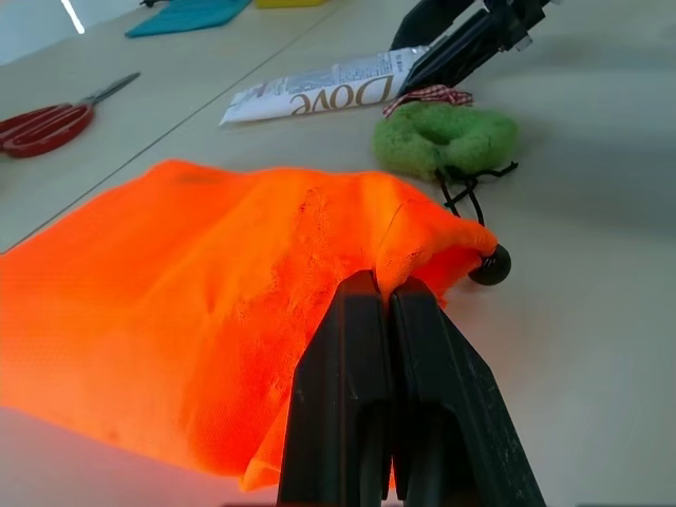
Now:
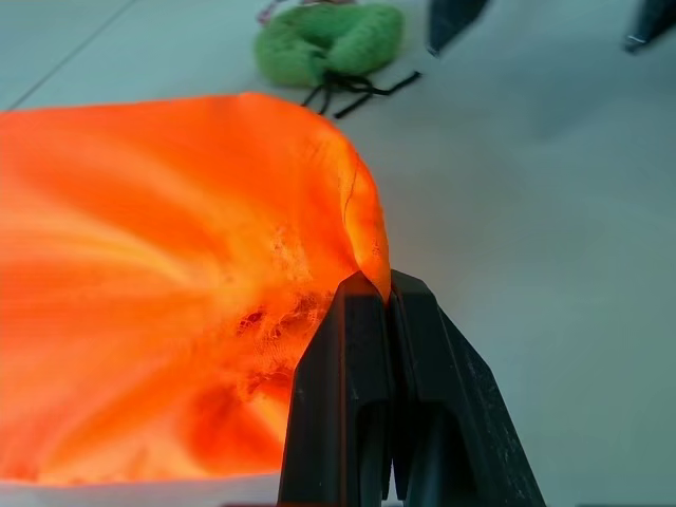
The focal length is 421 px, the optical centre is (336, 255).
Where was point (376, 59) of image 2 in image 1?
[488, 163]
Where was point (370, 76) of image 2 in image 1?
[477, 176]
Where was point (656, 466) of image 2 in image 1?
out of view
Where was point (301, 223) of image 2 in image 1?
hidden
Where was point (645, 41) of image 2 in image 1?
out of view
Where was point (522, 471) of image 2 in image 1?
on the gripper
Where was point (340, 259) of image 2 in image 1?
hidden
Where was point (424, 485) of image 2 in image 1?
on the gripper
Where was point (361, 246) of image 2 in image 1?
moved
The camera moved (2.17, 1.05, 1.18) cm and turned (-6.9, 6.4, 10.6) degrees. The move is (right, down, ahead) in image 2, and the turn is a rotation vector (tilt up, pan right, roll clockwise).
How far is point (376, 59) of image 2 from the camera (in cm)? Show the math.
Same point in image 1: (488, 163)
Lens distortion: small
Without the rotation = (488, 163) rotated by (6.9, -6.4, -10.6) degrees = (417, 90)
Parallax in x = 417 - 376 = 41 px
Pixels from centre = 417 - 336 = 81 px
Depth = (focal length · move right - pixels from centre · move ahead) / parallax = (421 · 2.17 - 81 · 1.18) / 41 = (913.57 - 95.58) / 41 = 817.99 / 41 = 20.0 cm
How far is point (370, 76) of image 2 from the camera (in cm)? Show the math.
Same point in image 1: (477, 176)
Lens distortion: small
Without the rotation = (477, 176) rotated by (6.9, -6.4, -10.6) degrees = (409, 105)
Parallax in x = 409 - 370 = 39 px
Pixels from centre = 409 - 336 = 73 px
Depth = (focal length · move right - pixels from centre · move ahead) / parallax = (421 · 2.17 - 73 · 1.18) / 39 = (913.57 - 86.14) / 39 = 827.43 / 39 = 21.2 cm
